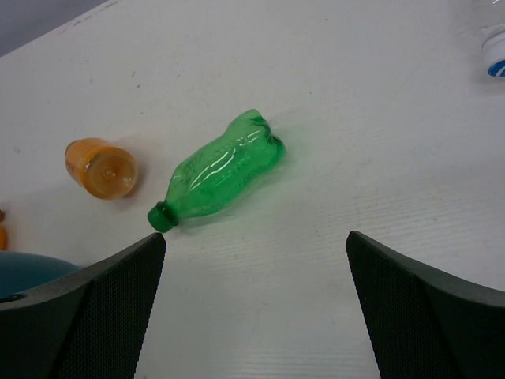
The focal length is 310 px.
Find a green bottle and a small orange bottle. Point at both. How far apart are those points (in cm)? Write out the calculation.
Green bottle: pixel (215, 175), depth ≈ 30.4 cm
Small orange bottle: pixel (99, 165), depth ≈ 34.3 cm
Gap across the image ≈ 13.6 cm
Depth gap = 34.3 − 30.4 = 3.9 cm
Distance = √(gap across the image² + depth gap²) = √(13.6² + 3.9²) = 14.1 cm
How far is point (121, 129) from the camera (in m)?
0.44
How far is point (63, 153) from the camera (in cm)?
47.4
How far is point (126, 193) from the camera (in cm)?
37.5
